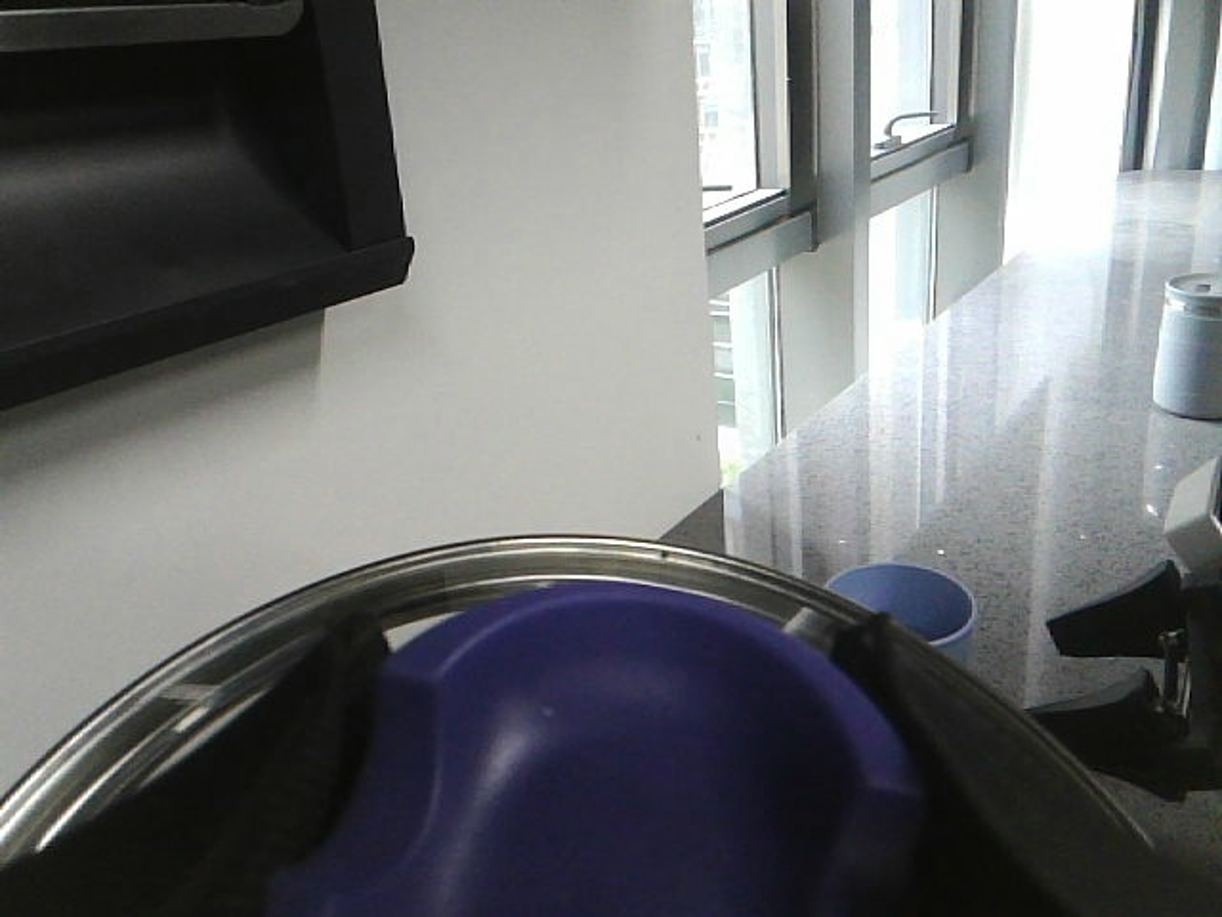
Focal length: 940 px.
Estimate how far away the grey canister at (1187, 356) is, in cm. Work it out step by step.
True size ≈ 14.6 cm
Edges: (1187, 276), (1187, 415)
Size in pixels = 415 - 276 = 139 px
Distance = focal length * true size / size in pixels = 940 * 14.6 / 139 = 98.7 cm
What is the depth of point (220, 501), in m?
0.475
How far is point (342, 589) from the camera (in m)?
0.165
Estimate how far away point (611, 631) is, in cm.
10.1
